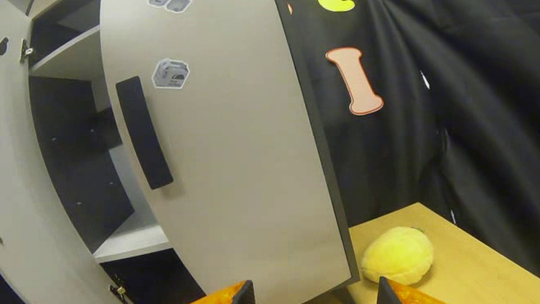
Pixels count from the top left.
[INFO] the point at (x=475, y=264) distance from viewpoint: 0.44 m.
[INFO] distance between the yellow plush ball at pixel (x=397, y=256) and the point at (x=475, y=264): 0.23 m.
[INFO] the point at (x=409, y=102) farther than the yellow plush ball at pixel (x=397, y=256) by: 0.45 m.
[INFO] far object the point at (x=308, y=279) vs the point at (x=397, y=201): The point at (x=397, y=201).
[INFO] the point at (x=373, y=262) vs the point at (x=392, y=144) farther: The point at (x=392, y=144).
